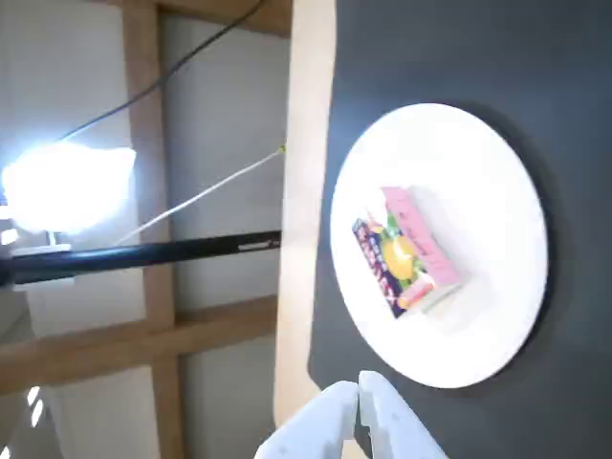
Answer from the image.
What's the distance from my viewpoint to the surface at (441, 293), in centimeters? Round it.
20 centimeters
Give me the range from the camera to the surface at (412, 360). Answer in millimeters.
240 millimeters
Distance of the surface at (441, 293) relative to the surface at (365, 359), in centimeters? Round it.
13 centimeters
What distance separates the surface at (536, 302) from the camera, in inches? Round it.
6 inches
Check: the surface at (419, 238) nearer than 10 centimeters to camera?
nope
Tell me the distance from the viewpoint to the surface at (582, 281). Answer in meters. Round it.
0.15 meters
